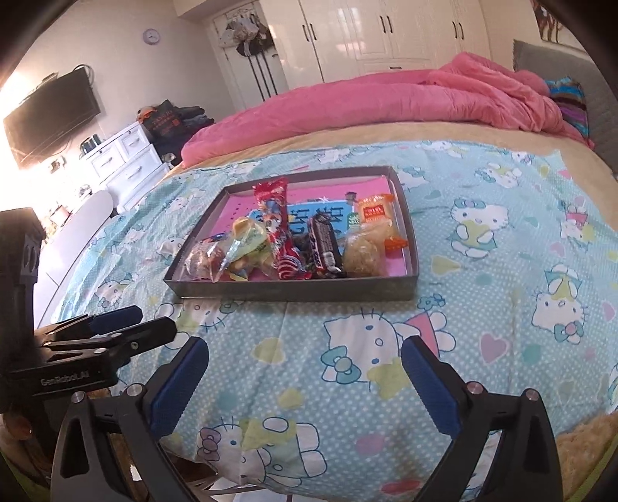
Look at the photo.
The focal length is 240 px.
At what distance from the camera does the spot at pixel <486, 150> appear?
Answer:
The spot at pixel <486, 150> lies at roughly 36.7 centimeters from the camera.
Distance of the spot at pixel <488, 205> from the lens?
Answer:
The spot at pixel <488, 205> has a depth from the camera of 25.9 centimeters.
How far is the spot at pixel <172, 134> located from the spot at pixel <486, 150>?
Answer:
A straight line from the spot at pixel <172, 134> to the spot at pixel <486, 150> would be 211.6 centimeters long.
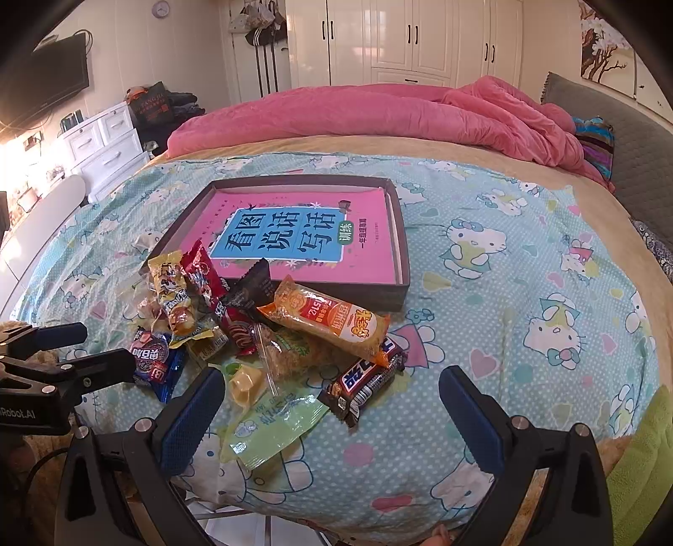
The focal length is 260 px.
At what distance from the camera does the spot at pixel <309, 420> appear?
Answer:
The spot at pixel <309, 420> lies at roughly 18.1 centimeters from the camera.
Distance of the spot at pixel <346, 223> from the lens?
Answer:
The spot at pixel <346, 223> has a depth from the camera of 33.6 centimeters.
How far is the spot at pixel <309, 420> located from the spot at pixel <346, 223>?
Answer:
A straight line from the spot at pixel <309, 420> to the spot at pixel <346, 223> would be 24.9 centimeters long.
